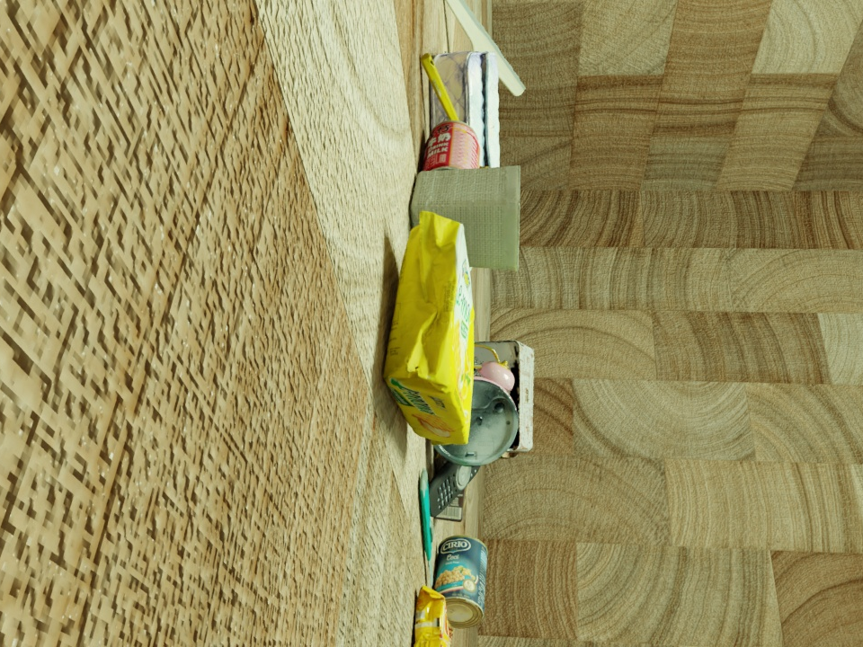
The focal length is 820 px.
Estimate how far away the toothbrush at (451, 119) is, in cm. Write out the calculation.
Opposite edges: (453, 53), (456, 168)
Actual span parallel to the image plane ≈ 13.7 cm
Span in pixels = √((456 − 453)² + (168 − 53)²) = 115 px
Distance from the camera = focal length × actual span / span in pixels = 820 × 13.7 / 115 = 97.7 cm
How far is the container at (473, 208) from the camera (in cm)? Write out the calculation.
Opposite edges: (410, 218), (520, 218)
Actual span parallel to the image plane ≈ 11.9 cm
Span in pixels = 520 − 410 = 110 px
Distance from the camera = focal length × actual span / span in pixels = 820 × 11.9 / 110 = 88.7 cm
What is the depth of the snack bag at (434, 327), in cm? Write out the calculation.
Opposite edges: (436, 214), (425, 438)
Actual span parallel to the image plane ≈ 21.5 cm
Span in pixels = √((436 − 425)² + (438 − 214)²) = 224 px
Distance from the camera = focal length × actual span / span in pixels = 820 × 21.5 / 224 = 78.7 cm
